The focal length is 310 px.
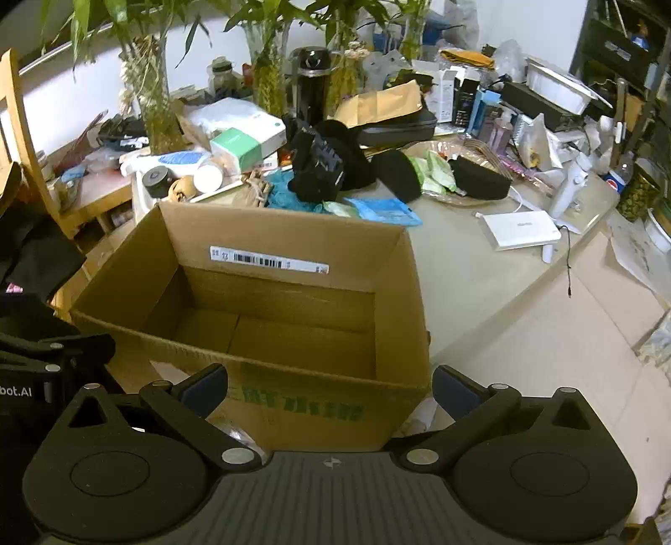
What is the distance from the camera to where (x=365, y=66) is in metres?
0.804

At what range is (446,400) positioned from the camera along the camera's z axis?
0.112 meters

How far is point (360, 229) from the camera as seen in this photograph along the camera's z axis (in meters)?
0.290

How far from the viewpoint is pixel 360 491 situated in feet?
0.154

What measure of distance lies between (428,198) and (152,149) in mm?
610

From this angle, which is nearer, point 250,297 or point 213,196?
point 250,297

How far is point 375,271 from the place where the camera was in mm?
318

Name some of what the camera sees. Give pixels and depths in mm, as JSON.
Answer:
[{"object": "light blue pack", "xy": [383, 210], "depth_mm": 505}, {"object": "black pouch", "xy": [480, 177], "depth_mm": 550}, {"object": "black hat", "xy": [327, 163], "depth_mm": 452}, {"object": "teal cloth", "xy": [287, 190], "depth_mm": 422}]

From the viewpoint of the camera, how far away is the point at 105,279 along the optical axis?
22.3 centimetres

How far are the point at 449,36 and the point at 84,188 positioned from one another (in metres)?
1.590

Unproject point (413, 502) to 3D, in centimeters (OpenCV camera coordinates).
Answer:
(1.4, 3.6, 4.4)

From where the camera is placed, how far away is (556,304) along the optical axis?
102.1cm

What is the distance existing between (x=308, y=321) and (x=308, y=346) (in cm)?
3.1

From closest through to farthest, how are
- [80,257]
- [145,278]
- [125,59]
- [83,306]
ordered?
[83,306], [145,278], [125,59], [80,257]

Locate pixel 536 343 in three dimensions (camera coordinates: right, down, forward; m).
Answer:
(0.715, 0.181, 0.926)

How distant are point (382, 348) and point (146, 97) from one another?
0.653 m

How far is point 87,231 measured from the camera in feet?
2.540

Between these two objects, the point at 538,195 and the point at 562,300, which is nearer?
the point at 538,195
